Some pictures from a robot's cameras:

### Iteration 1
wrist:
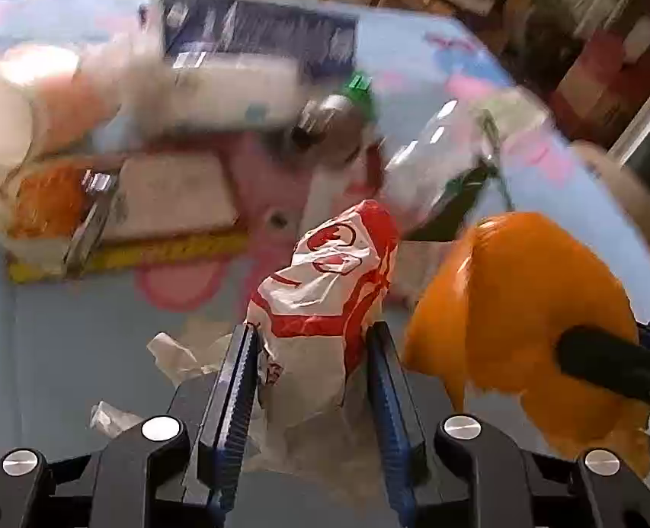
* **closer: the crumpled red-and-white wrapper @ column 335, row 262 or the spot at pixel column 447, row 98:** crumpled red-and-white wrapper @ column 335, row 262
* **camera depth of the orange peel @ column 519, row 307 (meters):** 0.139
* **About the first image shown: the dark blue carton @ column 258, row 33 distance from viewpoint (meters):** 0.245
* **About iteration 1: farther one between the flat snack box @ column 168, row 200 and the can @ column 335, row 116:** can

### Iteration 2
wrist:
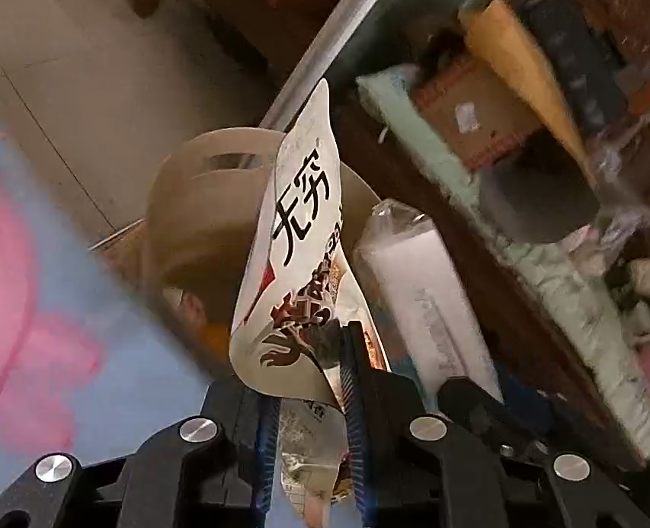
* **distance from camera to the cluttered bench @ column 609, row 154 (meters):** 1.081
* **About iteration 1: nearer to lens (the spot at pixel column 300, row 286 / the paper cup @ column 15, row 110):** spot at pixel column 300, row 286
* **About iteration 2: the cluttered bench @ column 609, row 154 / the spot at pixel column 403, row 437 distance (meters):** 1.298
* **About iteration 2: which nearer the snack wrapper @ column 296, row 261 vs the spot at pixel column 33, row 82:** snack wrapper @ column 296, row 261
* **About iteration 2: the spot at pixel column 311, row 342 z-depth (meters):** 0.105
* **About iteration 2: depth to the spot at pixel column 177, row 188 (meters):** 0.323
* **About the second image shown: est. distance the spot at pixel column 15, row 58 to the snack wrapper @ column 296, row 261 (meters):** 1.403
